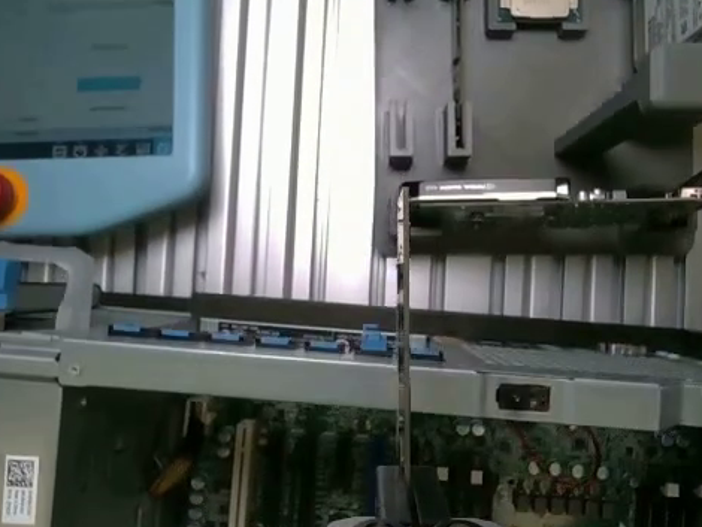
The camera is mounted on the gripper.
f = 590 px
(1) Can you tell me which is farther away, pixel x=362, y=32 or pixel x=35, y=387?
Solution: pixel x=362, y=32
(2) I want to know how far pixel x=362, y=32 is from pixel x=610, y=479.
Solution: 33.0cm
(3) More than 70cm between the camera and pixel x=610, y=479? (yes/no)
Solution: no
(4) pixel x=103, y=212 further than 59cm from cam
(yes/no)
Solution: no
